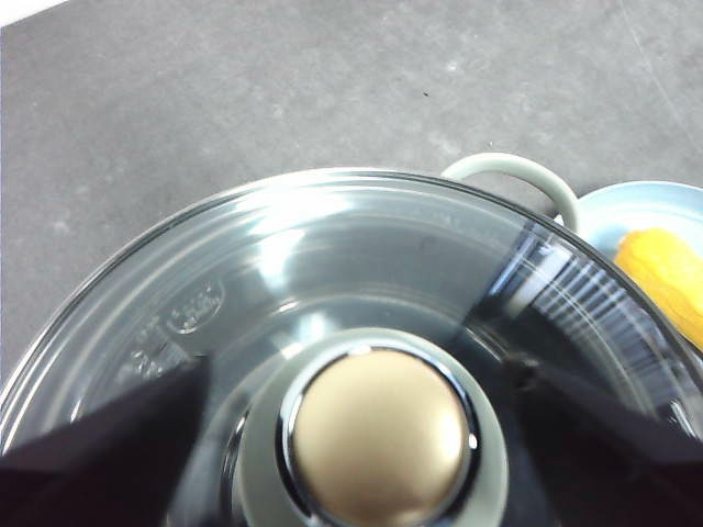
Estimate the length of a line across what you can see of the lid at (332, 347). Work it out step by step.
Physical size ≈ 22.7 cm
Edge pixels: (30, 348), (680, 346)
Apparent size = √((680 - 30)² + (348 - 346)²) = 650 px
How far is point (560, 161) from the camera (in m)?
0.388
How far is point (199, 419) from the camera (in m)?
0.123
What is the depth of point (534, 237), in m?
0.197
